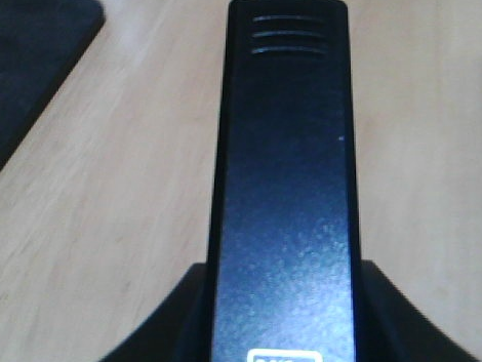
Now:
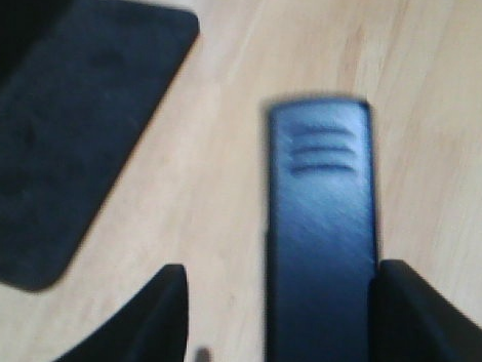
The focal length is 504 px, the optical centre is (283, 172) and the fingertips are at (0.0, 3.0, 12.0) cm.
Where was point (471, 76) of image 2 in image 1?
[382, 62]
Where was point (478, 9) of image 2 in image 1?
[389, 2]
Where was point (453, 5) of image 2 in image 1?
out of view
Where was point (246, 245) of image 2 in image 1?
[147, 229]
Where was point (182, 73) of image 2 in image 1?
[84, 59]
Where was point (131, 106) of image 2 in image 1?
[23, 89]
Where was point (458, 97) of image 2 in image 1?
[371, 81]
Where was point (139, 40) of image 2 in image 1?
[37, 26]
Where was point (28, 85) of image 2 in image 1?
out of view
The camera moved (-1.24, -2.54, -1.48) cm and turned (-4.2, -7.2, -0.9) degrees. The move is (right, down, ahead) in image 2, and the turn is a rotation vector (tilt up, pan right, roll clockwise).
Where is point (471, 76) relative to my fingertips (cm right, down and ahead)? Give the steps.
Match in image 1: (382, 62)
Lens distortion: small
Corrected for the turn = (382, 62) rotated by (4.2, 7.2, 0.9) degrees = (455, 20)
Shift in y = 20 - 76 = -56 px
Pixels from centre = 20 - 172 = -152 px
Depth = (focal length * move down - pixels from centre * move ahead) / shift = (504 * (-2.54) - (-152) * (-1.48)) / (-56) = (-1280.16 - 224.96) / (-56) = -1505.12 / (-56) = 26.9 cm
Right of the camera = (x - centre x) * depth / focal length = (471 - 283) * 26.9 / 504 = 10.0 cm
Down from the camera = (y - centre y) * depth / focal length = (76 - 172) * 26.9 / 504 = -5.1 cm
Offset = (right, down, depth) - fingertips = (10.0, -5.1, 26.9) - (0.0, 3.0, 12.0) = (10.0, -8.1, 14.9) cm
Between the fingers? no
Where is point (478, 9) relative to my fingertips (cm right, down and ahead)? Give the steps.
Match in image 1: (389, 2)
Lens distortion: small
Corrected for the turn = (389, 2) rotated by (4.2, 7.2, 0.9) degrees = (465, -45)
Shift in y = -45 - 9 = -54 px
Pixels from centre = -45 - 172 = -217 px
Depth = (focal length * move down - pixels from centre * move ahead) / shift = (504 * (-2.54) - (-217) * (-1.48)) / (-54) = (-1280.16 - 321.16) / (-54) = -1601.32 / (-54) = 29.7 cm
Right of the camera ~ 11.3 cm
Down from the camera ~ -9.5 cm
Offset = (right, down, depth) - fingertips = (11.3, -9.5, 29.7) - (0.0, 3.0, 12.0) = (11.3, -12.5, 17.7) cm
Between the fingers? no
